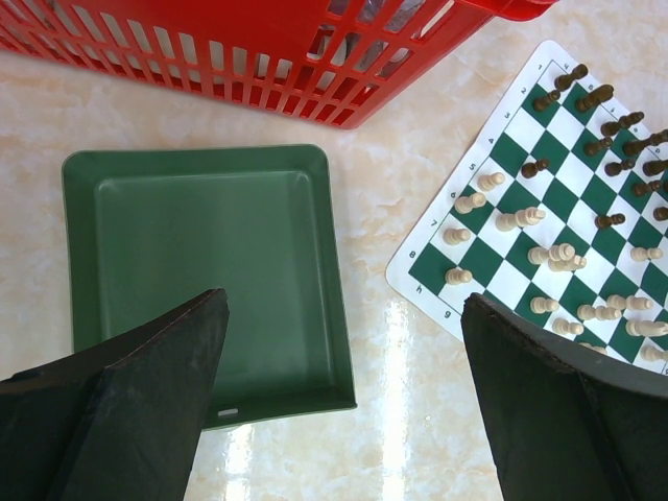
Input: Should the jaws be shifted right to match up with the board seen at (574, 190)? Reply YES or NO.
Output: YES
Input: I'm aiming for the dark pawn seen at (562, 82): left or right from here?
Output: Right
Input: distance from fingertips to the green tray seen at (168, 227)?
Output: ~23.7 cm
